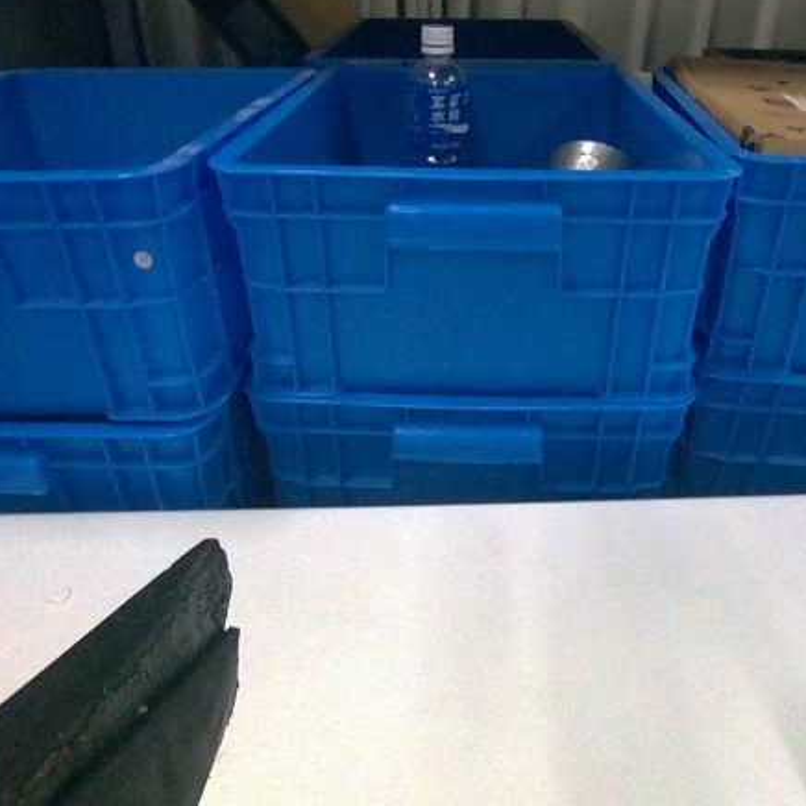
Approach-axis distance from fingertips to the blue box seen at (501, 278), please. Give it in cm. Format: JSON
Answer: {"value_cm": 36.1}
